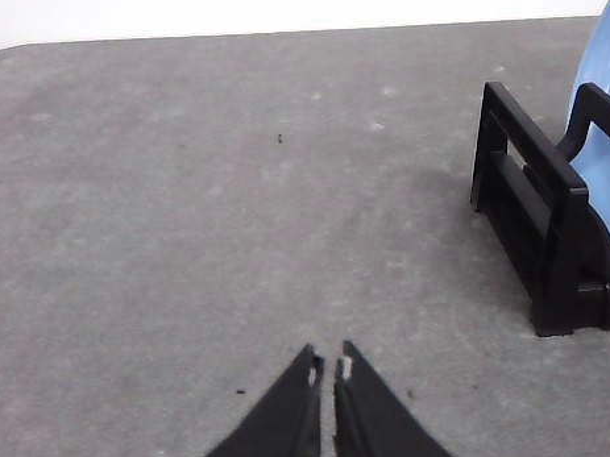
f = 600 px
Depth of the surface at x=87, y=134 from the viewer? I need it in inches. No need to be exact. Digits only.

19

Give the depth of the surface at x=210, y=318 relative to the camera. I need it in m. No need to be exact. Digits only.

0.30

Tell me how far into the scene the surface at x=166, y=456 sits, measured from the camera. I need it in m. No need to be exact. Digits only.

0.24

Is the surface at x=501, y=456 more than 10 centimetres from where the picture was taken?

yes

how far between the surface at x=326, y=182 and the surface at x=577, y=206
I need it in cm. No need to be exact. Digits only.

19

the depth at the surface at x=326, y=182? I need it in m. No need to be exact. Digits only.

0.41

